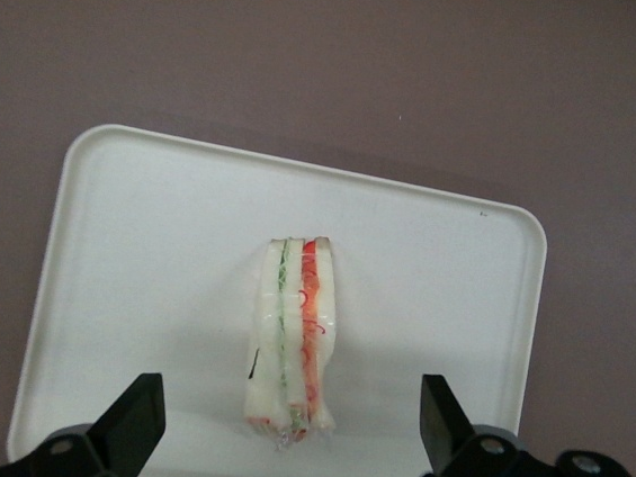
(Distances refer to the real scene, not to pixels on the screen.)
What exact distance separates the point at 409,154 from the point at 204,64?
17.7 centimetres

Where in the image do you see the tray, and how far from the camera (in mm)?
(135,258), 328 mm

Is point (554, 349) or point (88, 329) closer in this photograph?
point (88, 329)

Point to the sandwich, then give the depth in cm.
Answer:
[293, 341], 26.5 cm

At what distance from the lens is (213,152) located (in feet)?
1.103

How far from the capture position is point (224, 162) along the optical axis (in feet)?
1.108

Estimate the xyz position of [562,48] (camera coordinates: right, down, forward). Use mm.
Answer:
(213, -165, 374)

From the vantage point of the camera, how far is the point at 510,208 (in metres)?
0.355

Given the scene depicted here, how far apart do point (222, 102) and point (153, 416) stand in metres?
0.259

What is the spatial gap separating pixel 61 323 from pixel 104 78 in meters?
0.186

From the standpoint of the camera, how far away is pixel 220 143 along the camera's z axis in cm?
34.1

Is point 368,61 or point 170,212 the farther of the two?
point 368,61

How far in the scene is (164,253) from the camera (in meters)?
0.331

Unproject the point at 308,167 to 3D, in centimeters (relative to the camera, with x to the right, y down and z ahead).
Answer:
(-0.7, -5.5, 33.9)

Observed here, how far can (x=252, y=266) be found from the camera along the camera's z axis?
0.338 meters

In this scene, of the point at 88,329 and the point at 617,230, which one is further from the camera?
the point at 617,230

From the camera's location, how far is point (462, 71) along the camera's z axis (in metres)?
0.364

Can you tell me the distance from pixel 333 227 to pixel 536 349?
0.657 ft

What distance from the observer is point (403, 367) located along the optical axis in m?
0.347
